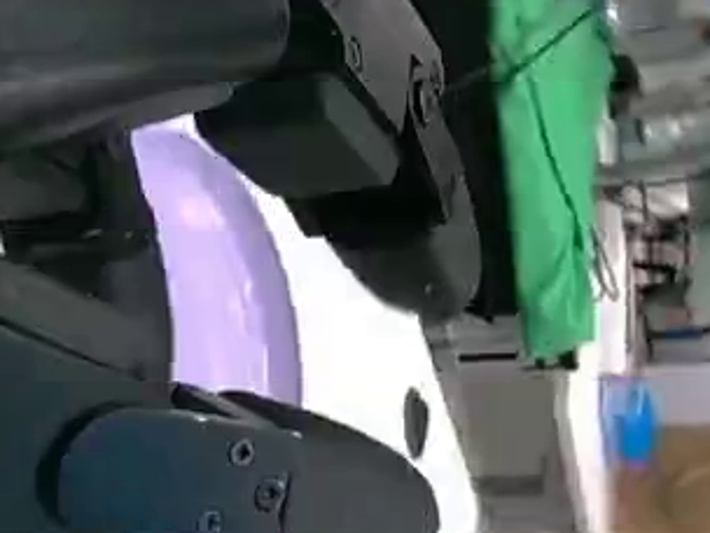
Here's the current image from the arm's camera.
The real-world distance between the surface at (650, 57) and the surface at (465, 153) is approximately 221.5 in.
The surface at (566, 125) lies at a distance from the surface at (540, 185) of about 6.7 in.
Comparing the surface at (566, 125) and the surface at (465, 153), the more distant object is the surface at (566, 125).
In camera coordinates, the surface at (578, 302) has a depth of 38.8 in.
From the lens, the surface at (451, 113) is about 34.8 in away.
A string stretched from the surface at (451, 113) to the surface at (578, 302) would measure 10.0 in.
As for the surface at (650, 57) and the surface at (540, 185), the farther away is the surface at (650, 57).
